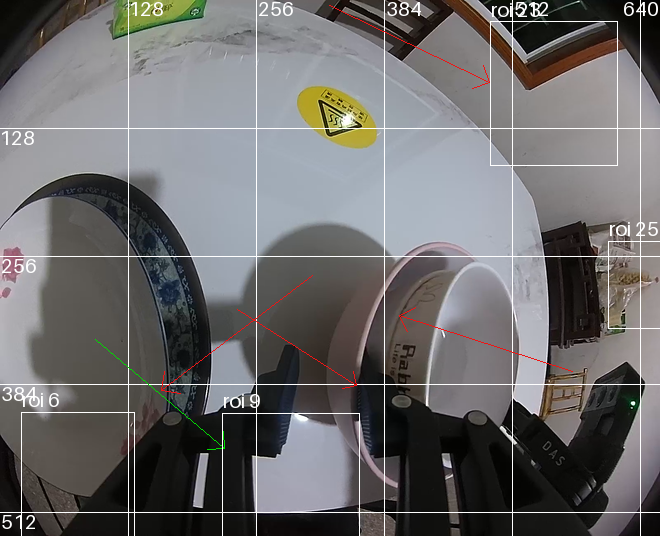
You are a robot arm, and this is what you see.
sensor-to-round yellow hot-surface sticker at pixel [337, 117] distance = 9.0 in.
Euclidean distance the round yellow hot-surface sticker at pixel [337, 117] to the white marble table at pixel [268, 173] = 4.6 in.
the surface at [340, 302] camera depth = 7.6 in.
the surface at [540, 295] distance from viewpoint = 17.8 in.
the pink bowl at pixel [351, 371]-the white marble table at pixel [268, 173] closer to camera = The pink bowl.
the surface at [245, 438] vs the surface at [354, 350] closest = The surface at [245, 438].
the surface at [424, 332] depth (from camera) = 3.8 in.
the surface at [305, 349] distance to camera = 6.8 in.
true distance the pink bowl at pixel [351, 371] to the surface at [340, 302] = 3.8 in.
